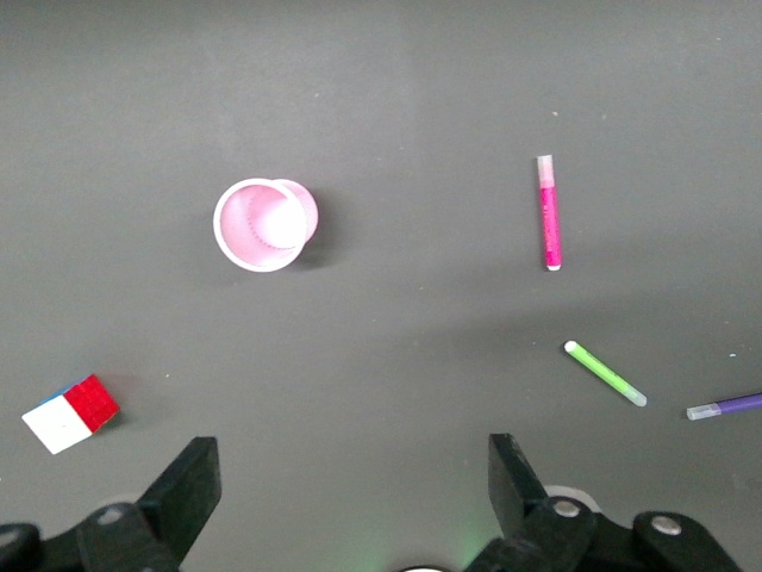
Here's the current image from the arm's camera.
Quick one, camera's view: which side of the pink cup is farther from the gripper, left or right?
Left
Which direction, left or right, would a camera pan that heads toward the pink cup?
Left
